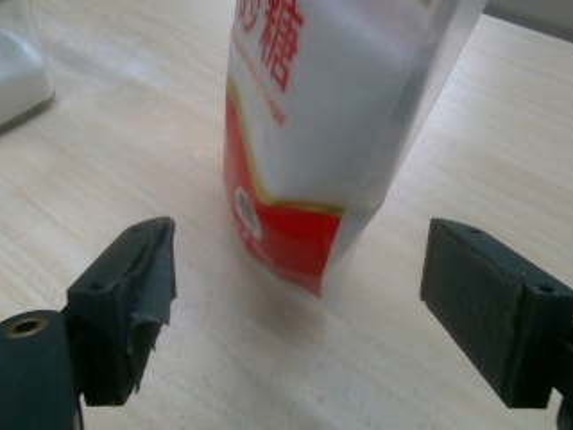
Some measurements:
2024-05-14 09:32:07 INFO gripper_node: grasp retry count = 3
Which one is less deep in the scene, the surface at (572,181) or the surface at (423,49)? Answer in JSON. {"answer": "surface at (423,49)"}
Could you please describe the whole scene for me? A red and white package with Chinese lettering is upright between two dark gripper fingers, above a pale wood-grain surface. Part of a clear container with something white in it can be seen at the left edge.
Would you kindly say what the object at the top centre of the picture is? A red and white bag of sugar
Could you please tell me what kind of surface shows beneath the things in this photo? A light wood-grain tabletop
depth from camera for the pouch at pixel (323,135)
Use centimetres. Answer in JSON. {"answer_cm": 10.8}
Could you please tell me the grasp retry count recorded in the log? The grasp retry count recorded in the log is 3.
